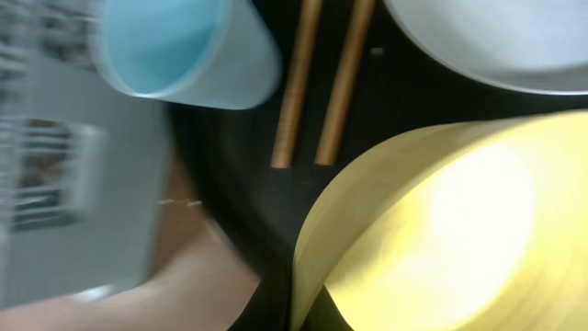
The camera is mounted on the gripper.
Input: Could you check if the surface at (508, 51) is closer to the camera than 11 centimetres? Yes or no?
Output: No
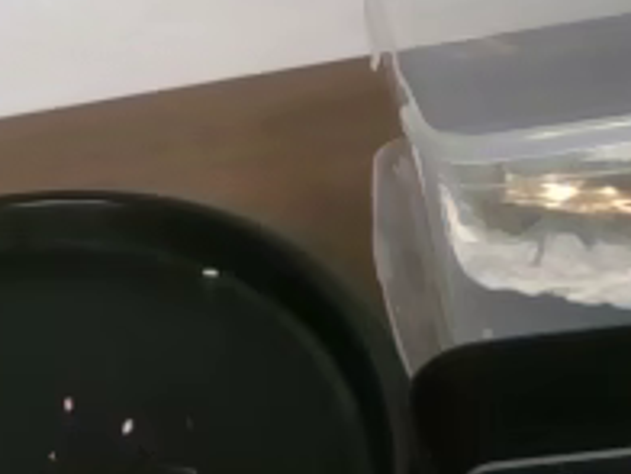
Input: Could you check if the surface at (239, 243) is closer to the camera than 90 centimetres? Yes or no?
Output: Yes
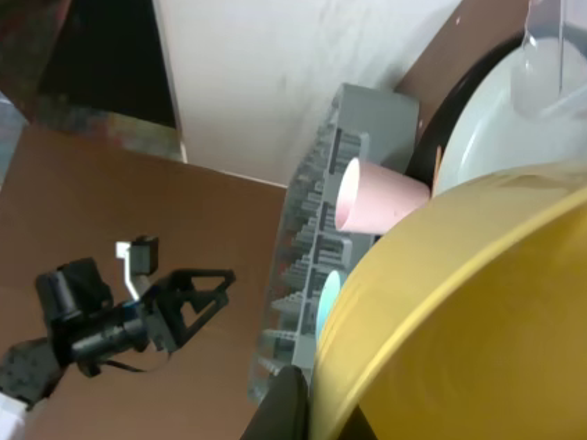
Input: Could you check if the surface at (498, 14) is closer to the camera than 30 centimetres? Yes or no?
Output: No
